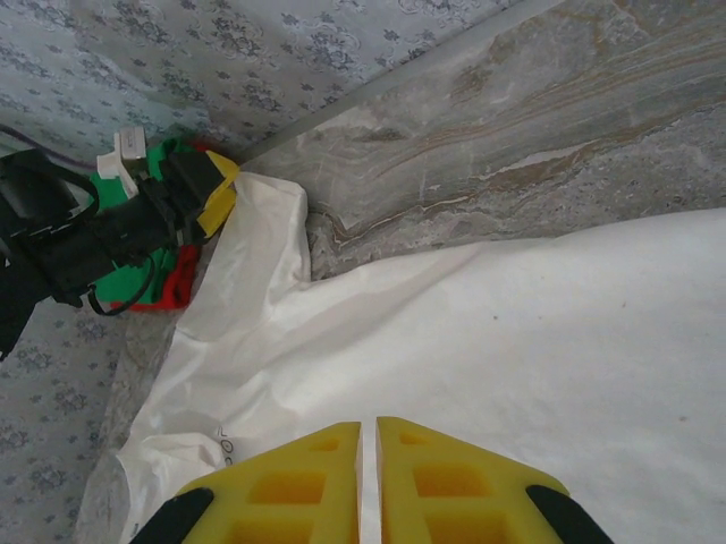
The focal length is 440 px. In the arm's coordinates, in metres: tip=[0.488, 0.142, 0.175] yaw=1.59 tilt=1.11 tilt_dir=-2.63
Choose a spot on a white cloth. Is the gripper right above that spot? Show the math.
White cloth: at (565, 354)
Where the gripper would land: (611, 462)
Error right in the image ≈ -0.008 m
Error up in the image ≈ 0.050 m
Image right, in the arm's axes = (cos(yaw), sin(yaw)) = (cos(1.59), sin(1.59)) = (-0.019, 1.000)
Image up, in the arm's axes = (-sin(yaw), cos(yaw)) = (-1.000, -0.019)
Move = error right × image right + error up × image up = -0.008 × (-0.019, 1.000) + 0.050 × (-1.000, -0.019) = (-0.050, -0.009) m
Goal = tip + move = (0.488, 0.142) + (-0.050, -0.009) = (0.438, 0.133) m
Length of the move = √((-0.050)² + (-0.009)²) = 0.051 m
Lined up (within 0.02 m)? 0.051 ≥ 0.02, so no
